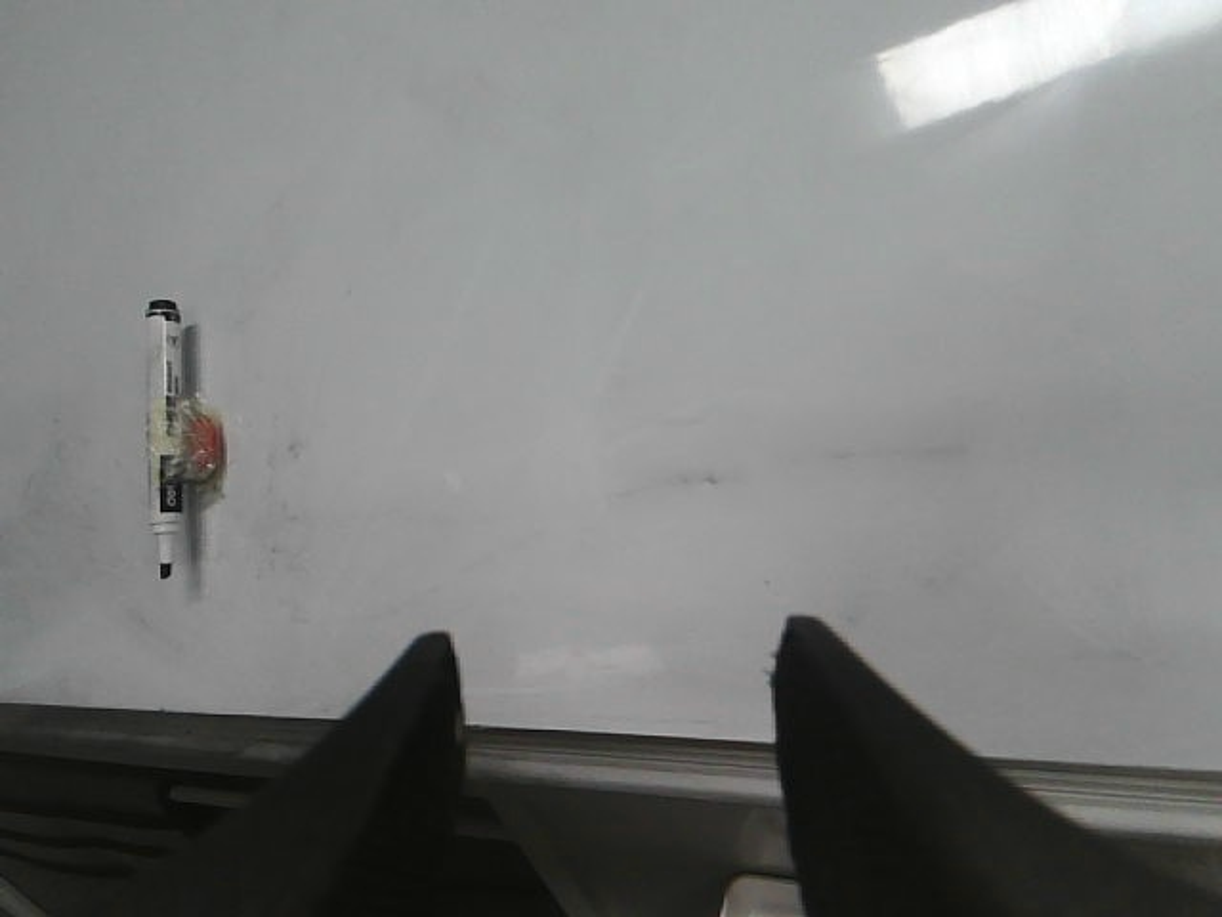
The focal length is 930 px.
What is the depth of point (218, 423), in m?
0.473
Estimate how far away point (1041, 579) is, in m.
0.280
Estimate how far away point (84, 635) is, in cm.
51.3
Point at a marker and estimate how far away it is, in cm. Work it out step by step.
Pixel: (163, 316)
Edge pixels: (163, 300), (166, 577)
Apparent size = √((166 - 163)² + (577 - 300)²) = 277 px
True size ≈ 14.1 cm
Depth = focal length × true size / apparent size = 930 × 14.1 / 277 = 47.3 cm
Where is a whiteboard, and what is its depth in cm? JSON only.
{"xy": [631, 344], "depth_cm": 35.4}
